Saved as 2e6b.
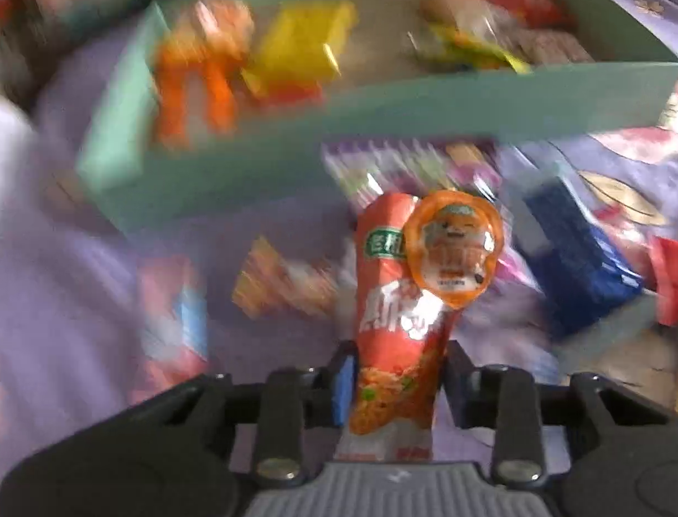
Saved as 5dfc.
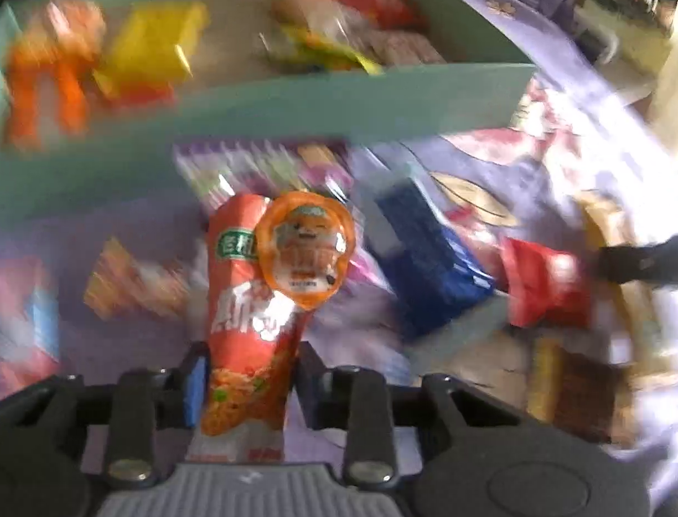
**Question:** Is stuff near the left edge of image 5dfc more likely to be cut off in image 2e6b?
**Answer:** No

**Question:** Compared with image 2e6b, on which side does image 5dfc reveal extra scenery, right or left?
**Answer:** Right

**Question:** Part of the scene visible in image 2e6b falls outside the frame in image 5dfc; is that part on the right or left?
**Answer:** Left

